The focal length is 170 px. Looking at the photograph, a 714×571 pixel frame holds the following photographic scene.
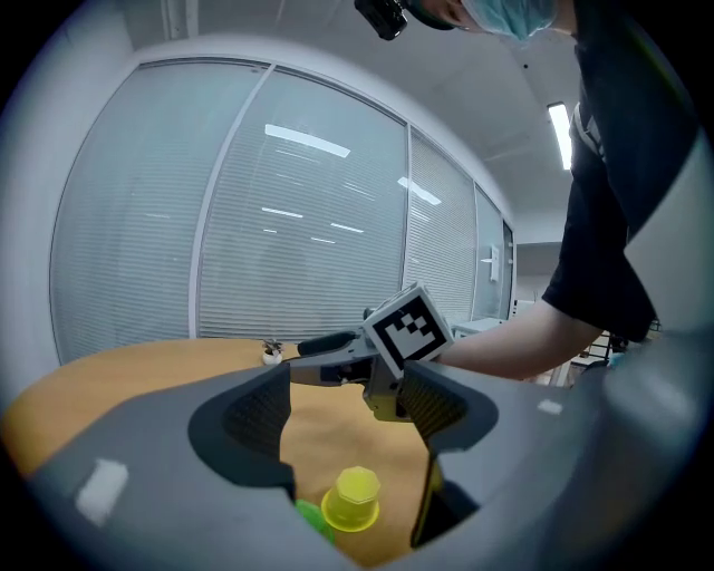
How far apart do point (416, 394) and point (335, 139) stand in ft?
3.737

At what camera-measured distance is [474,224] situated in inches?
60.85

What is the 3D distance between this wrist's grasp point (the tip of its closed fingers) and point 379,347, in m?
0.039

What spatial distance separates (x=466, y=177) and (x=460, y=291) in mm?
1303

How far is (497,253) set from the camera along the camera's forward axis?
6.289 feet

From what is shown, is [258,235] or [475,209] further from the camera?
[475,209]

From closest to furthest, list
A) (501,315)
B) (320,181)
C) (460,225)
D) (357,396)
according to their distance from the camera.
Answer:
(357,396), (320,181), (460,225), (501,315)

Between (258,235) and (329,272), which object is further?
(329,272)

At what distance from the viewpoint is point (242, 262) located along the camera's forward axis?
63.6 cm

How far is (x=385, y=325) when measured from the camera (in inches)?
5.73

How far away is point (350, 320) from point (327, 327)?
0.439 feet

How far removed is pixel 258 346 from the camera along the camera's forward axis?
0.592m

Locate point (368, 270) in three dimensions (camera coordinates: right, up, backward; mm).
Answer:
(86, 75, -927)

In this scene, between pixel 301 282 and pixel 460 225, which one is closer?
pixel 301 282

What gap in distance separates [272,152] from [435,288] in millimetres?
1354

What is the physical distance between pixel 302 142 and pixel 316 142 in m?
0.075

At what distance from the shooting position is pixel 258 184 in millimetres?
637

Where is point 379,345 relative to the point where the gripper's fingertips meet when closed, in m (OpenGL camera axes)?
(0.016, -0.002, -0.036)

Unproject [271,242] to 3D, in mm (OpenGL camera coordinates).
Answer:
(-358, 183, -688)

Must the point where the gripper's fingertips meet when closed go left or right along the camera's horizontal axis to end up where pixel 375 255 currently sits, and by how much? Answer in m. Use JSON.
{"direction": "right", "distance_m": 0.118}

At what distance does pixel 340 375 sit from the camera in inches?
6.54

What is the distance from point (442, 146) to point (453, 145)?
0.409 meters

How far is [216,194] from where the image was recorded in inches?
21.87

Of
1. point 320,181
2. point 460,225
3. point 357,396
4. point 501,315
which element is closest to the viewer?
point 357,396

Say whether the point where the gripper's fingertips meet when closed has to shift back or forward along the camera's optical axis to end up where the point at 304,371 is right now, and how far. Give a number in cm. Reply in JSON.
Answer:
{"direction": "forward", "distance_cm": 6.0}

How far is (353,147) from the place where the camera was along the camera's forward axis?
83.8 cm

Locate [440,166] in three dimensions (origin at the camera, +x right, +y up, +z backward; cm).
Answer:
(78.9, 106.8, -124.8)
